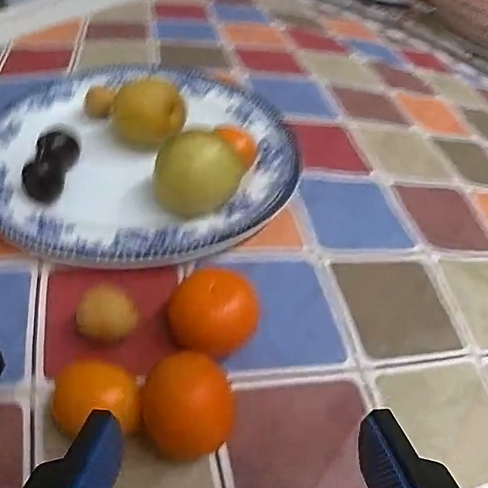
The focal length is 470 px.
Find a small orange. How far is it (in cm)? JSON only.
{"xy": [185, 394], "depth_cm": 16.2}
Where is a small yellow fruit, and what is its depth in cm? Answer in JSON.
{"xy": [105, 316], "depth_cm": 19.6}
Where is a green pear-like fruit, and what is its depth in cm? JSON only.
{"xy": [197, 169], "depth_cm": 23.5}
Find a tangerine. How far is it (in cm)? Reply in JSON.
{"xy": [88, 384], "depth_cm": 16.8}
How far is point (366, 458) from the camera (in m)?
0.11
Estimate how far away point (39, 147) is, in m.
0.26
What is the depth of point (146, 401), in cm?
16.9
